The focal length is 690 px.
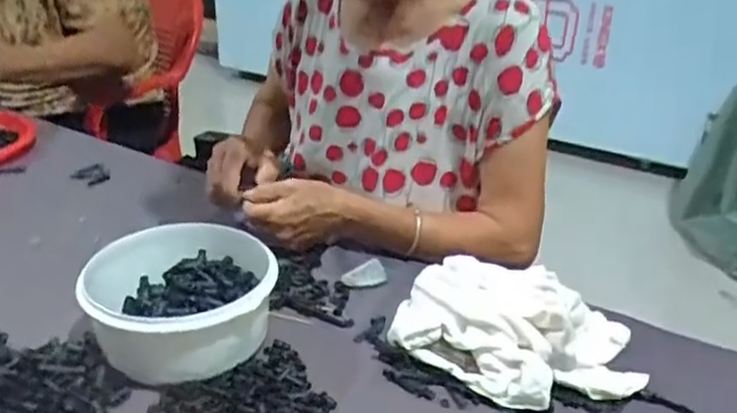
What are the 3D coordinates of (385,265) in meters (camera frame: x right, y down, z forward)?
(0.019, 0.064, 0.737)

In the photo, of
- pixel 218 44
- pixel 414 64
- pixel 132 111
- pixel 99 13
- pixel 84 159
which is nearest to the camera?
pixel 414 64

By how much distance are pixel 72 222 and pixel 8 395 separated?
30.1 centimetres

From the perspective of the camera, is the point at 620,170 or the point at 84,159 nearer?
the point at 84,159

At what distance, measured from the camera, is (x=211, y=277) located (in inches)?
24.92

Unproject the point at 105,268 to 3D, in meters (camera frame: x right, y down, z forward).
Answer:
(-0.250, 0.059, 0.652)

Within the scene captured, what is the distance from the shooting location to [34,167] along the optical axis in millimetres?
950

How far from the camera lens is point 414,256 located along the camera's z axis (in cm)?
76.4

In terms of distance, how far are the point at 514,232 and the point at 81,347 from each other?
44.8cm

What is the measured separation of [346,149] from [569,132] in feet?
5.176

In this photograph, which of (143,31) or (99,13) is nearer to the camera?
(99,13)

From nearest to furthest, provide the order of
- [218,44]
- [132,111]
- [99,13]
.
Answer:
[99,13] < [132,111] < [218,44]

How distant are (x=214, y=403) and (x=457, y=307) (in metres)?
0.216

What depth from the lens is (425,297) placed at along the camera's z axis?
24.05 inches

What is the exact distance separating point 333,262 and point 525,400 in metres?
0.267

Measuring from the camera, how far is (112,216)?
31.53 inches

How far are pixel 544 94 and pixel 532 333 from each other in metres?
0.261

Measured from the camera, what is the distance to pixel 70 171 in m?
0.936

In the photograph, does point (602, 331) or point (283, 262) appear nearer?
point (602, 331)

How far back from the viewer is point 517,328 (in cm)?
58.2

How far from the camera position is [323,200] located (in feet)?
2.337

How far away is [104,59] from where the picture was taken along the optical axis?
1.269m

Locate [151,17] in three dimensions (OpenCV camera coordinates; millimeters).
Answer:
(-440, -385, 1392)
